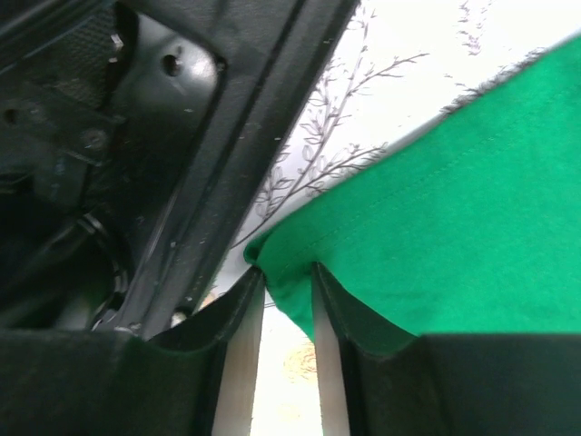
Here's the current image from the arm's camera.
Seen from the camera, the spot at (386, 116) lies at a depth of 12.1 cm.
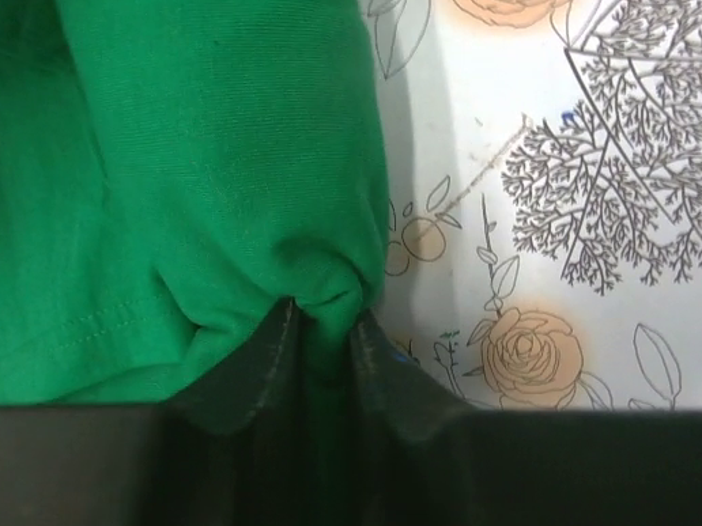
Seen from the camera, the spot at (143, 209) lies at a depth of 13.7 cm.
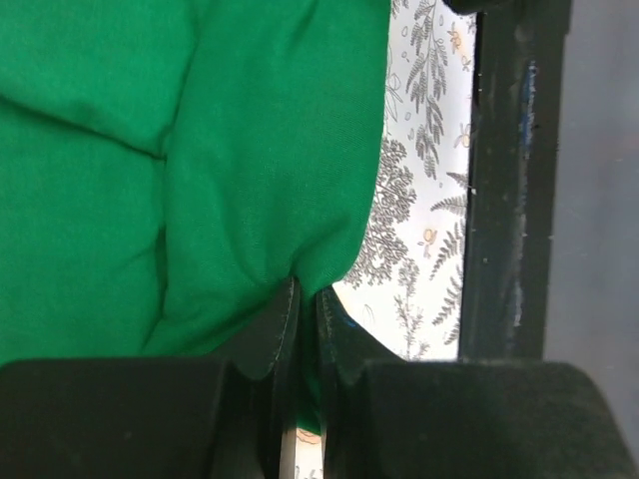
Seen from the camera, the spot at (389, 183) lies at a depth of 22.0 cm.
